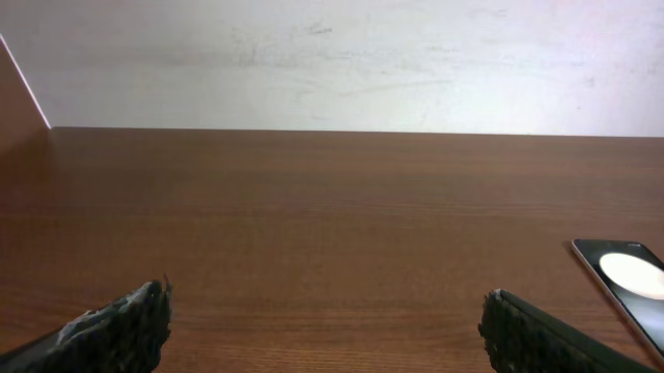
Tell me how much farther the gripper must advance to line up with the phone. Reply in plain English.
The phone: 187 millimetres.

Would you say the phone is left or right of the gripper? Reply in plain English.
Right, that's it.

